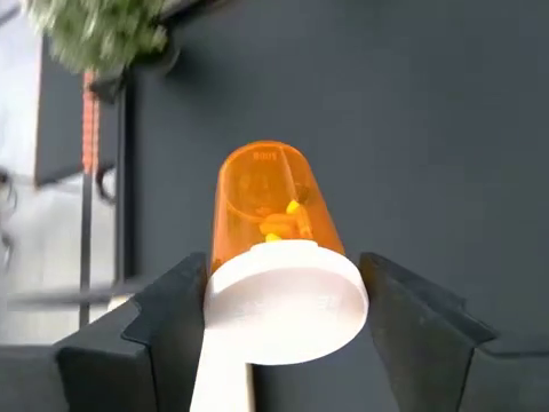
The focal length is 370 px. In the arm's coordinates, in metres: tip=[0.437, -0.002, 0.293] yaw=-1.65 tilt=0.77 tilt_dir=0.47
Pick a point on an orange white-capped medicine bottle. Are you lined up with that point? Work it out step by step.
Orange white-capped medicine bottle: at (286, 302)
Spot straight below the gripper: (282, 274)
Error right in the picture ≈ 0.008 m
Error up in the picture ≈ -0.008 m
Picture right, in the arm's axes = (cos(yaw), sin(yaw)) = (cos(-1.65), sin(-1.65)) = (-0.079, -0.997)
Picture up, in the arm's axes = (-sin(yaw), cos(yaw)) = (0.997, -0.079)
Move = error right × picture right + error up × picture up = 0.008 × (-0.079, -0.997) + (-0.008) × (0.997, -0.079) = (-0.009, -0.007) m
New position = tip + move = (0.437, -0.002) + (-0.009, -0.007) = (0.428, -0.009) m
Length of the move = √((-0.009)² + (-0.007)²) = 0.011 m
Lined up (within 0.02 m)? 0.011 < 0.02, so yes
